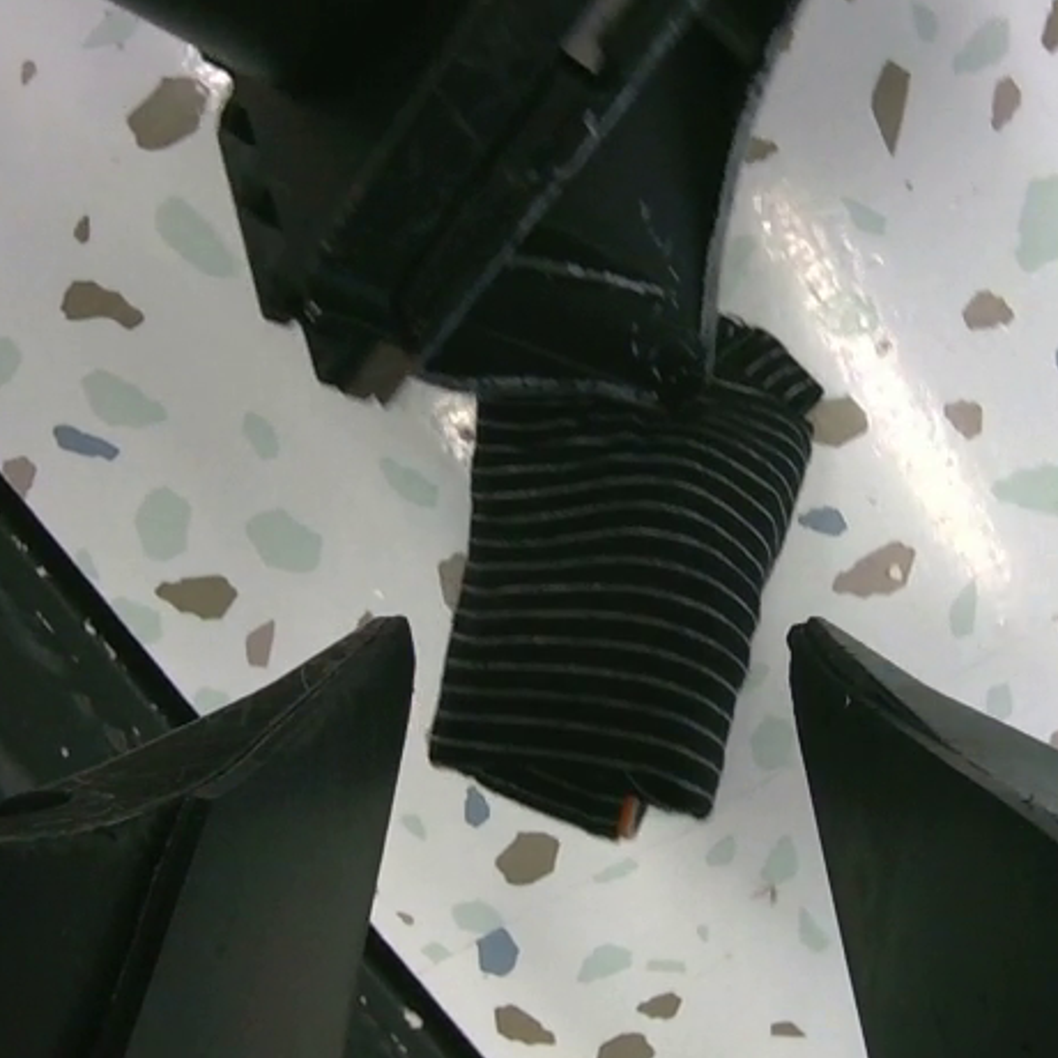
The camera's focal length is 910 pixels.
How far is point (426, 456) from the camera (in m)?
0.218
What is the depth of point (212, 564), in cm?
22.7
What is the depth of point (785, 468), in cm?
19.5
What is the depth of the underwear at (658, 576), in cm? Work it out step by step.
Physical span ≈ 6.2 cm
Opposite edges: (470, 525), (760, 605)
Span in the image = √((760 − 470)² + (605 − 525)²) = 301 px
Distance = focal length × physical span / span in the image = 910 × 6.2 / 301 = 18.7 cm
